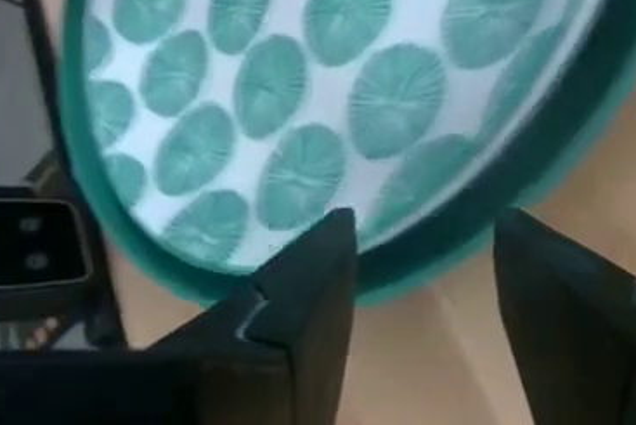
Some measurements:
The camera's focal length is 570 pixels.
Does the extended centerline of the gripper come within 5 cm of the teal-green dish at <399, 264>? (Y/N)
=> Y
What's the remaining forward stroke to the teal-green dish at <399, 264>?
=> 0.025 m
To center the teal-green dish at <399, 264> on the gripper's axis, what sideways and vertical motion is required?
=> left by 0.009 m, down by 0.023 m
